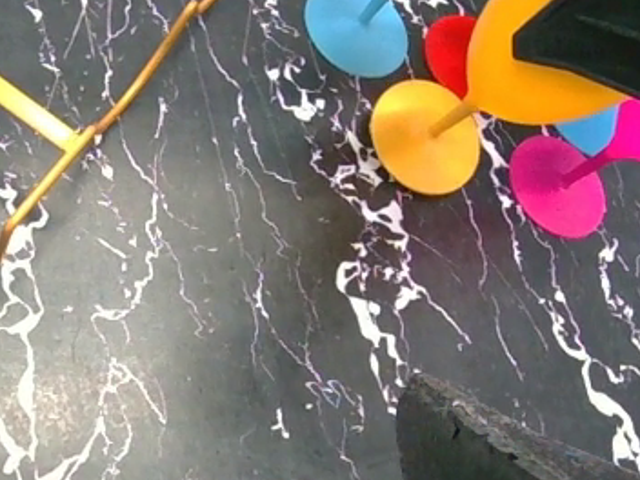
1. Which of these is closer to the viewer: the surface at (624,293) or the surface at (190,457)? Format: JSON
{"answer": "surface at (190,457)"}
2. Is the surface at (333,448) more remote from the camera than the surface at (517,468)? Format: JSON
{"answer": true}
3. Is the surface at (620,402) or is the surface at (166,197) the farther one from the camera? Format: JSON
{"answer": "surface at (620,402)"}
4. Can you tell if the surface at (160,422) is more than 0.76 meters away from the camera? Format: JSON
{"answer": false}
